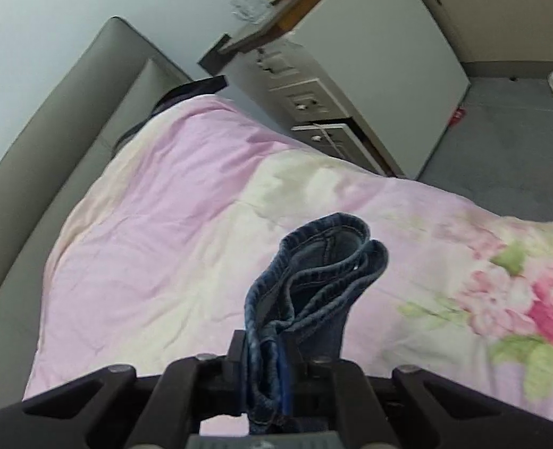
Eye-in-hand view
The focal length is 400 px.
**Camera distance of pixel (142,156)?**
about 94.0 centimetres

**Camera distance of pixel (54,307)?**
about 90.3 centimetres

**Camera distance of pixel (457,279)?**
about 36.2 centimetres

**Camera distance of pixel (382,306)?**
about 39.6 centimetres

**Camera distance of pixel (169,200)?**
about 84.4 centimetres

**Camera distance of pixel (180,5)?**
about 128.0 centimetres

